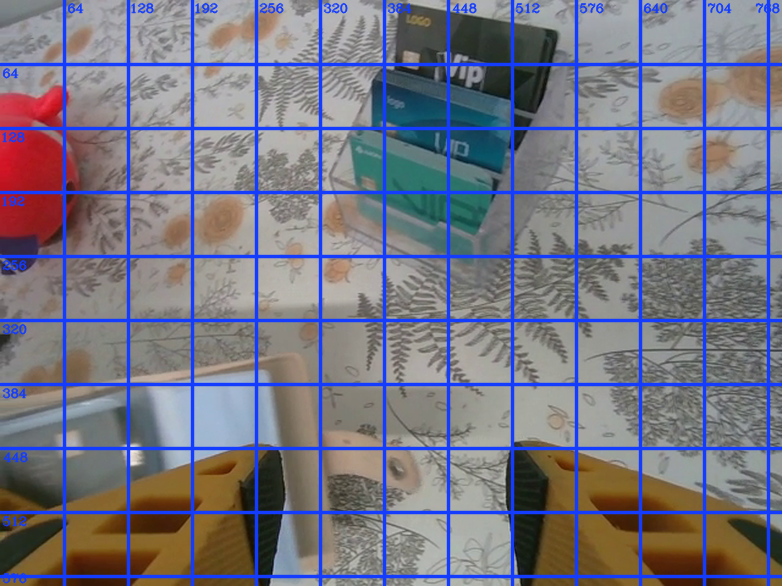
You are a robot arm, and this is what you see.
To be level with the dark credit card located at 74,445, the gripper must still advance 9.1 centimetres.
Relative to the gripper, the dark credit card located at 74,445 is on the left.
